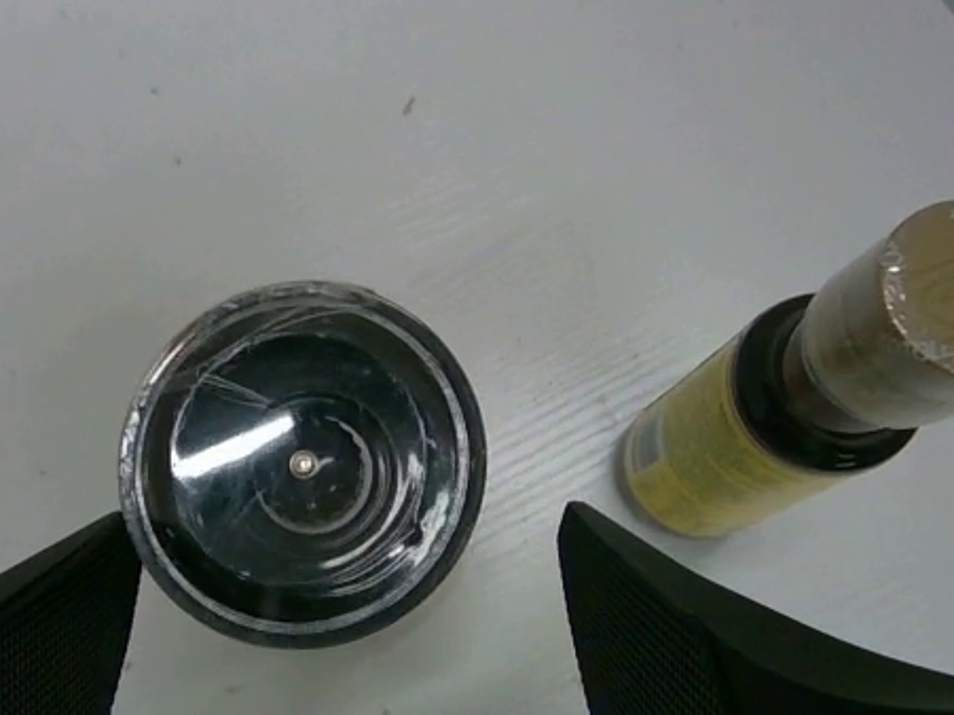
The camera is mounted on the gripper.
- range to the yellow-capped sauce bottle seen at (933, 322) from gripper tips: 3.8 inches
